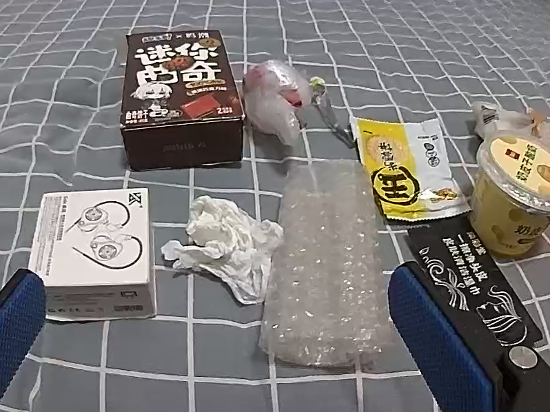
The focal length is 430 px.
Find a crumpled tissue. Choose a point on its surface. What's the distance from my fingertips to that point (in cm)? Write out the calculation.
Where the fingertips would meet: at (215, 269), depth ≈ 13.1 cm
Crumpled tissue: at (227, 243), depth ≈ 25.6 cm
Forward = object depth − fingertip depth = 25.6 − 13.1 = 12.5 cm
Right of the fingertips ≈ 0.7 cm
Down from the fingertips ≈ 1.7 cm
Straight-line distance = √(forward² + right² + down²) = √(12.5² + 0.7² + 1.7²) = 12.6 cm
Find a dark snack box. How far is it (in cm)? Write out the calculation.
Location: (182, 102)
Edge pixels: (121, 99), (240, 98)
Size in the image = √((240 − 121)² + (99 − 98)²) = 119 px
Actual size ≈ 9.1 cm
Distance = focal length × actual size / size in the image = 430 × 9.1 / 119 = 32.9 cm
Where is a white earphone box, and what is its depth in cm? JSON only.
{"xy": [96, 257], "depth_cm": 22.0}
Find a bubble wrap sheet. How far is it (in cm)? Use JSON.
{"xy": [324, 271], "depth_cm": 22.9}
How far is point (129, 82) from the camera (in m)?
0.336
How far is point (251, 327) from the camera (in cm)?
23.4
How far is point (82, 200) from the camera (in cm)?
25.0
